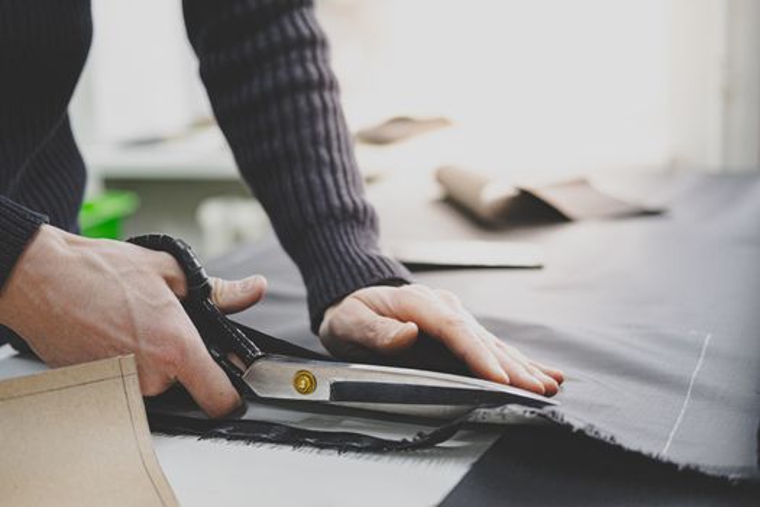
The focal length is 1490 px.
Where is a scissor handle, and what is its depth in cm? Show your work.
Pixel: (206, 307)
Edges: (155, 233), (246, 390)
Span in the image = √((246 − 155)² + (390 − 233)²) = 181 px
Actual span ≈ 11.3 cm
Depth = focal length × actual span / span in the image = 1490 × 11.3 / 181 = 93.0 cm
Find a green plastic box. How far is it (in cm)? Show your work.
Pixel: (107, 213)
Edges: (81, 231), (136, 196)
Span in the image = √((136 − 81)² + (231 − 196)²) = 65 px
Actual span ≈ 8.2 cm
Depth = focal length × actual span / span in the image = 1490 × 8.2 / 65 = 188.0 cm
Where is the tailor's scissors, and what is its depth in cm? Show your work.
Pixel: (323, 371)
Edges: (129, 241), (555, 403)
Span in the image = √((555 − 129)² + (403 − 241)²) = 456 px
Actual span ≈ 27.0 cm
Depth = focal length × actual span / span in the image = 1490 × 27.0 / 456 = 88.2 cm
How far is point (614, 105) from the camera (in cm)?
206.4
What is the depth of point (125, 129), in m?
2.336
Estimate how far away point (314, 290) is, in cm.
104.2
